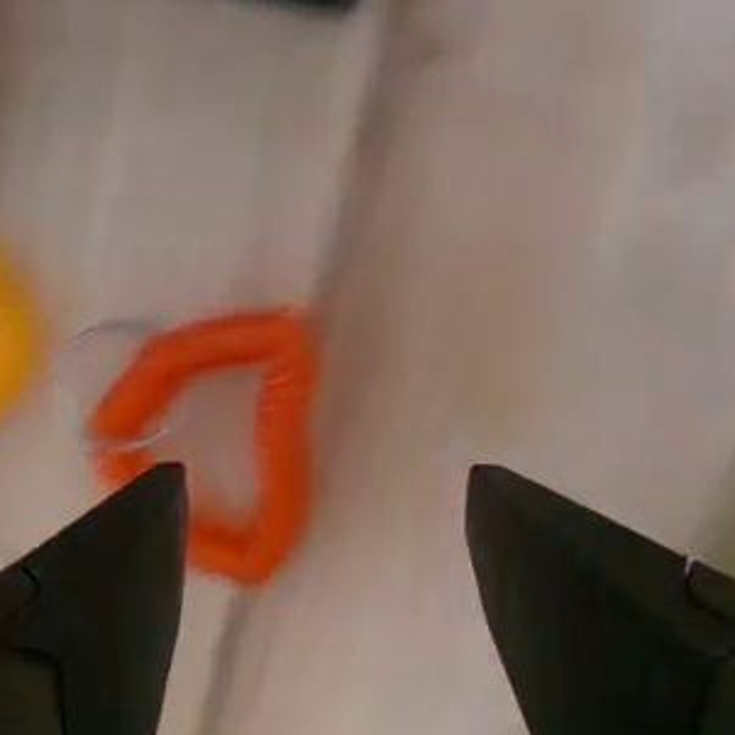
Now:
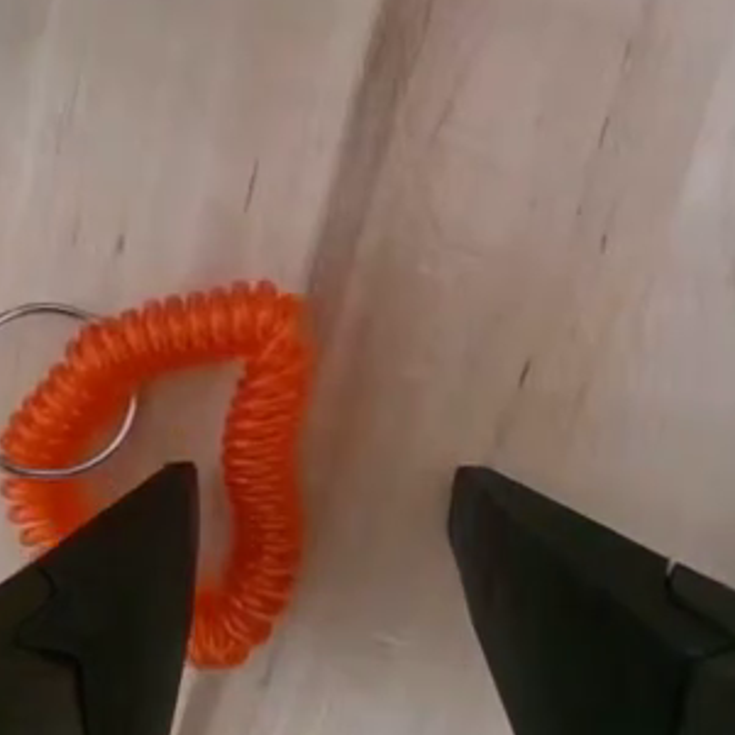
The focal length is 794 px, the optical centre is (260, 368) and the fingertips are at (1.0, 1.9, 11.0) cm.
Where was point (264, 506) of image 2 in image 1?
[282, 466]
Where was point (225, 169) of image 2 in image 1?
[250, 221]
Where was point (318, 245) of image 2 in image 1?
[321, 275]
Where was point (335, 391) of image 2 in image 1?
[337, 378]
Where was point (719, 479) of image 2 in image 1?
[627, 440]
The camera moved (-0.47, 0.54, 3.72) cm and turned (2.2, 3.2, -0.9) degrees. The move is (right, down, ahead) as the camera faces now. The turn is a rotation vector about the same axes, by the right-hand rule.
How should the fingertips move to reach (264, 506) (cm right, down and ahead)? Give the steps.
In image 1: (282, 466)
Lens distortion: small
Without the rotation = (282, 466) rotated by (-2.2, -3.2, 0.9) degrees = (236, 497)
Shift in x = 236 - 264 = -28 px
Pixels from centre = 236 - 260 = -24 px
Depth = (focal length * move right - pixels from centre * move ahead) / shift = (794 * (-0.47) - (-24) * 3.72) / (-28) = (-373.18 - (-89.28)) / (-28) = -283.9 / (-28) = 10.1 cm
Right of the camera = (x - centre x) * depth / focal length = (264 - 260) * 10.1 / 794 = 0.1 cm
Down from the camera = (y - centre y) * depth / focal length = (506 - 368) * 10.1 / 794 = 1.8 cm
From the fingertips = (right, down, depth) - fingertips = (0.1, 1.8, 10.1) - (1.0, 1.9, 11.0) = (-0.9, -0.1, -0.9) cm
Is that point where the fingertips would close? yes
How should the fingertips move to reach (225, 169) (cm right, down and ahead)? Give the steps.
In image 1: (250, 221)
Lens distortion: small
Without the rotation = (250, 221) rotated by (-2.2, -3.2, 0.9) degrees = (208, 252)
Shift in y = 252 - 169 = 83 px
Pixels from centre = 252 - 368 = -116 px
Depth = (focal length * move down - pixels from centre * move ahead) / shift = (794 * 0.54 - (-116) * 3.72) / 83 = (428.76 - (-431.52)) / 83 = 860.28 / 83 = 10.4 cm
Right of the camera = (x - centre x) * depth / focal length = (225 - 260) * 10.4 / 794 = -0.5 cm
Down from the camera = (y - centre y) * depth / focal length = (169 - 368) * 10.4 / 794 = -2.6 cm
From the fingertips = (right, down, depth) - fingertips = (-0.5, -2.6, 10.4) - (1.0, 1.9, 11.0) = (-1.5, -4.5, -0.6) cm
Is that point where the fingertips would close? no
